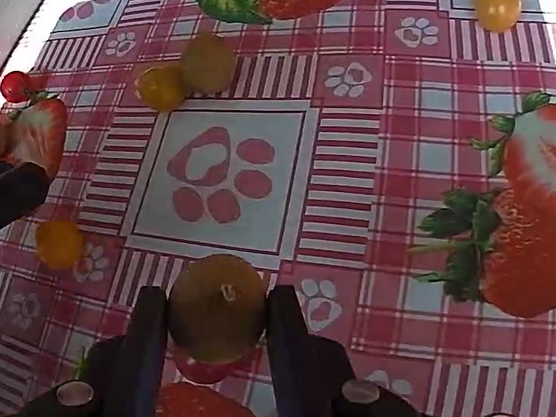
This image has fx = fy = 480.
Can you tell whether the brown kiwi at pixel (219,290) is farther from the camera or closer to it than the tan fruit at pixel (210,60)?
closer
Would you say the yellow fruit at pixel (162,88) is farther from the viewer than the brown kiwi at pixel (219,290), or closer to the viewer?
farther
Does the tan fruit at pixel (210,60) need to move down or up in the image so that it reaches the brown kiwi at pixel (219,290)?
down
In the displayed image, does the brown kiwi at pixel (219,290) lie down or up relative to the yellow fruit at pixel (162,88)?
down
